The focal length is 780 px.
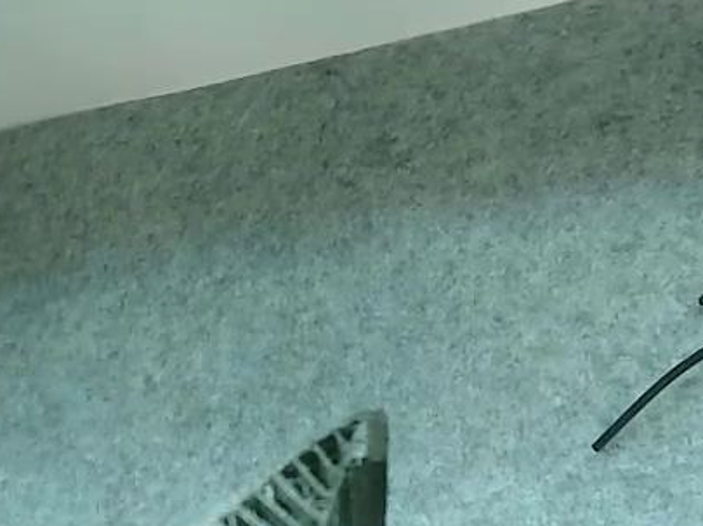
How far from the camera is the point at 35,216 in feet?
1.643

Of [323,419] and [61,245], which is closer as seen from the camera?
[323,419]

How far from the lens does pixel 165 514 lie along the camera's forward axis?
370 mm

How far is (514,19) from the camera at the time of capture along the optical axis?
1.256 ft

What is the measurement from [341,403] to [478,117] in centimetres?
14.9

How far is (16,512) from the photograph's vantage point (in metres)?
0.416

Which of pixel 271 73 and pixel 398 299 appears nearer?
pixel 398 299

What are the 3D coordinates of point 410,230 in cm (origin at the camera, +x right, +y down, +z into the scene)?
(2.7, -1.5, 36.5)

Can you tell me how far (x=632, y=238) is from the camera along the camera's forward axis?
0.310 m

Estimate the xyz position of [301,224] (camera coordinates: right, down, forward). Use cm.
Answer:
(-2.5, -1.9, 39.9)

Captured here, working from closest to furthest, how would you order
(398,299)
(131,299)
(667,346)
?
(667,346) < (398,299) < (131,299)

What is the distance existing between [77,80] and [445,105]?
22.0cm

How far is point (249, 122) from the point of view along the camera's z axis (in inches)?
17.48

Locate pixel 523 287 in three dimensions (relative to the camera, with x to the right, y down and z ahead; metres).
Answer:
(0.073, 0.010, 0.326)

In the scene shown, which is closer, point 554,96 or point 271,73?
point 554,96

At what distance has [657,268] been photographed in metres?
0.301

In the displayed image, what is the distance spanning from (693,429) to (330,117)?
24.0cm

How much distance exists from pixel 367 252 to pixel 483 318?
0.071 meters

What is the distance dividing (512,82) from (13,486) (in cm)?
32.5

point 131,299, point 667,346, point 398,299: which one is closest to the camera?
point 667,346

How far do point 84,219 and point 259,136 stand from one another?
120 millimetres

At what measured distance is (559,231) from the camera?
0.328 meters

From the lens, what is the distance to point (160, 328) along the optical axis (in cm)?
41.6
